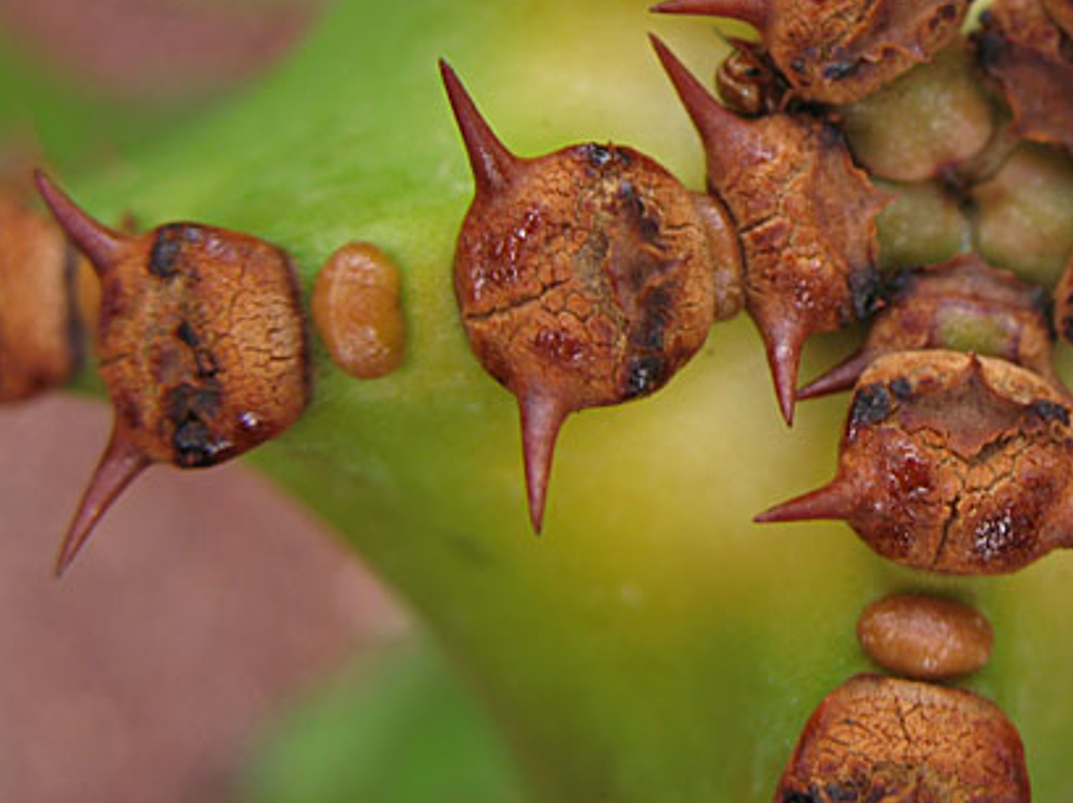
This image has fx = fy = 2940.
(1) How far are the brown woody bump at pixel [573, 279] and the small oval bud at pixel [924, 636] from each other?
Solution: 1.3cm
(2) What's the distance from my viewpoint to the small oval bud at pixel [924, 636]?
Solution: 7.8cm
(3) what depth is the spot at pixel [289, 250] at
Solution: 8.0cm
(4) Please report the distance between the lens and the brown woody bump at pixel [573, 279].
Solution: 7.6cm
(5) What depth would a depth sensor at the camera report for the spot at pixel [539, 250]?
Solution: 7.6cm
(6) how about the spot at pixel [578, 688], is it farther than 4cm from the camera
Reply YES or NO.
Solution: YES
